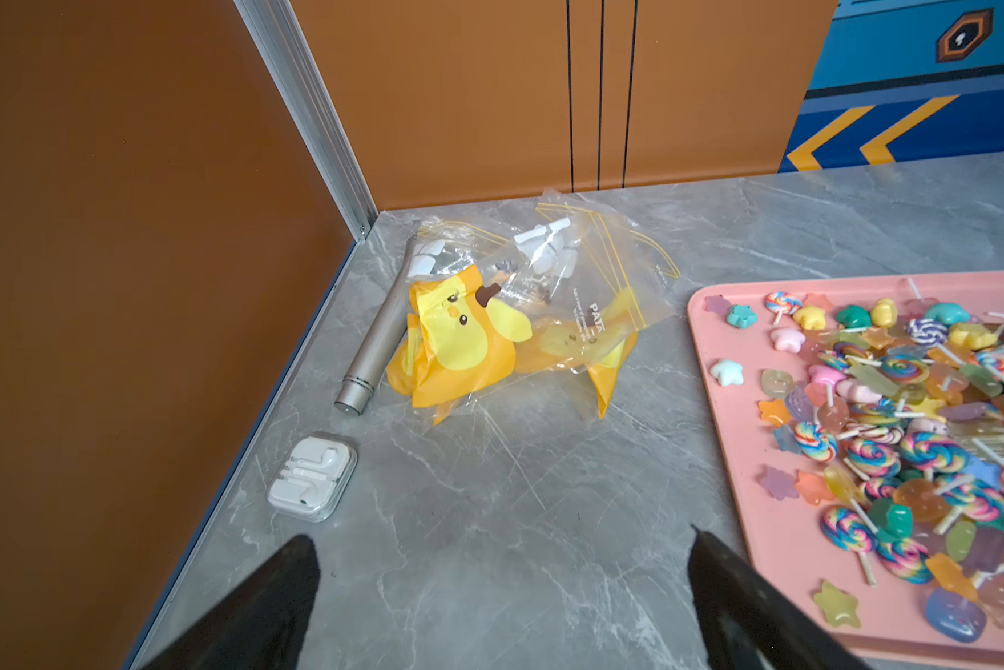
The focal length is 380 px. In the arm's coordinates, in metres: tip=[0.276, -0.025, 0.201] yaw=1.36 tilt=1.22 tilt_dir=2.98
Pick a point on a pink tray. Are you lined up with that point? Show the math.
Pink tray: at (795, 558)
Spot straight below the gripper: (546, 650)
Error right in the image: about 0.156 m
Error up in the image: about 0.040 m
Image right, in the arm's axes = (cos(yaw), sin(yaw)) = (cos(1.36), sin(1.36)) = (0.209, 0.978)
Image up, in the arm's axes = (-sin(yaw), cos(yaw)) = (-0.978, 0.209)
Move = error right * image right + error up * image up = 0.156 * (0.209, 0.978) + 0.040 * (-0.978, 0.209) = (-0.007, 0.161) m
Target = tip + move = (0.276, -0.025) + (-0.007, 0.161) = (0.269, 0.136) m
Distance to move = sqrt((-0.007)^2 + 0.161^2) = 0.161 m
Lined up (within 0.02 m)? 0.161 >= 0.02, so no
